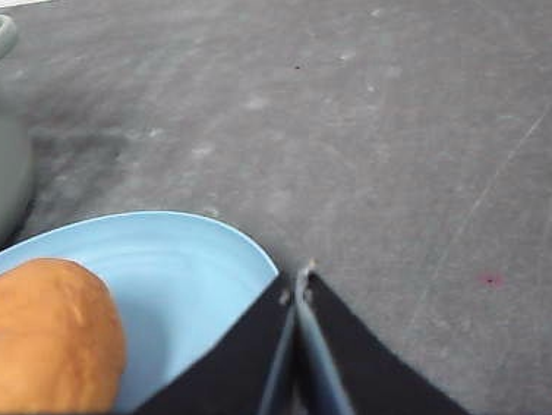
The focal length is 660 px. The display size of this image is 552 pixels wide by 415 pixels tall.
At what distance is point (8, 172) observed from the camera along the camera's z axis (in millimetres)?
375

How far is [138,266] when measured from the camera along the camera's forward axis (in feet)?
1.138

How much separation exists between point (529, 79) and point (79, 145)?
0.317m

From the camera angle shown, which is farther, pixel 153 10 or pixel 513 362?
pixel 153 10

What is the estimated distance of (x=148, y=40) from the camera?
2.091ft

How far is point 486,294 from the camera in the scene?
0.284 meters

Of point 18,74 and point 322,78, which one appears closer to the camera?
point 322,78

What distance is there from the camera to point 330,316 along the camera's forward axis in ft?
0.359

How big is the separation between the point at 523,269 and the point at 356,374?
22.2 centimetres

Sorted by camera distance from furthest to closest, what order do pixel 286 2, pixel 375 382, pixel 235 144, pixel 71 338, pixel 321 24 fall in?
pixel 286 2, pixel 321 24, pixel 235 144, pixel 71 338, pixel 375 382

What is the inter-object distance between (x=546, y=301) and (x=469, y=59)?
0.233 meters

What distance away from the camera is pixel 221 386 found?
3.44 inches

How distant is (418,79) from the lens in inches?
17.68

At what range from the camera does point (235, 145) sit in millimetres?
436

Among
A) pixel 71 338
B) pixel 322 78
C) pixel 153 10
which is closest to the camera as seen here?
pixel 71 338

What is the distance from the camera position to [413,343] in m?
0.273

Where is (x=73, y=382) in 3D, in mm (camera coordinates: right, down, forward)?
(-71, 61, 243)

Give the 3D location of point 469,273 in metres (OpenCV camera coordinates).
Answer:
(0.087, 0.029, 0.296)

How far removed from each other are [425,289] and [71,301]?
0.149 metres

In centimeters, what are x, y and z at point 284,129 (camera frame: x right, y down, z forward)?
(0.6, -5.2, 43.9)

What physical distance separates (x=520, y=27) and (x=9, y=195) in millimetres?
365

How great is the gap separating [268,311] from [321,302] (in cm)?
1.0

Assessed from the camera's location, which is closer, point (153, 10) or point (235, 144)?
point (235, 144)
